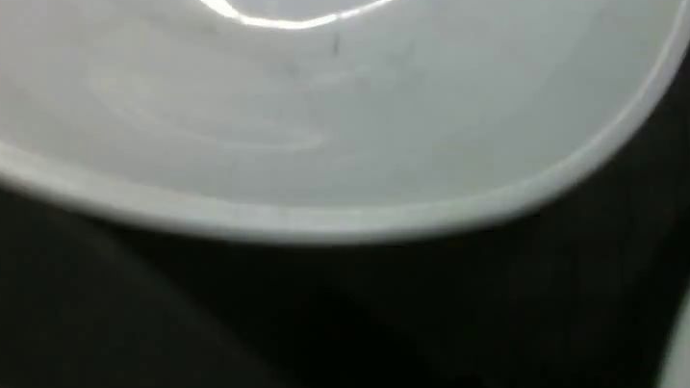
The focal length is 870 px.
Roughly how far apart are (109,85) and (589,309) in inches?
3.37

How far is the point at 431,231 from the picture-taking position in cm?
11.6

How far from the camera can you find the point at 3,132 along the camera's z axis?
114mm

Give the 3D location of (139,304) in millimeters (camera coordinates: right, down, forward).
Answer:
(-27, 15, 116)

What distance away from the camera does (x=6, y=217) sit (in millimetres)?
115

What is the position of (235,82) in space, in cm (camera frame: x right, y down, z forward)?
(-1.6, -1.7, 13.1)

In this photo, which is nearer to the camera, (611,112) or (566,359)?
(611,112)

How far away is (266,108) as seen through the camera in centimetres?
12.9

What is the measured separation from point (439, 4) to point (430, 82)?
0.048 ft

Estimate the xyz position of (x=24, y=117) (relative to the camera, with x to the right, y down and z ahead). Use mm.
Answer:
(-42, -10, 116)

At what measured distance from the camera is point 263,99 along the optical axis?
5.11 inches

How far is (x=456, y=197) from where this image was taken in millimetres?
116

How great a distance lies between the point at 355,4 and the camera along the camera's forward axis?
138 millimetres

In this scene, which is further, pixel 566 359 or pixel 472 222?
pixel 566 359

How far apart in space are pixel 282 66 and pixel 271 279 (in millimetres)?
34

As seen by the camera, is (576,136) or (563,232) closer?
(576,136)

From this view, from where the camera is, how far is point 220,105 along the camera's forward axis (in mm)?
128

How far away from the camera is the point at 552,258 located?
14.6 cm

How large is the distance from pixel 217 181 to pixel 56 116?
2.3cm

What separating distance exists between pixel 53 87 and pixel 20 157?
0.013 meters
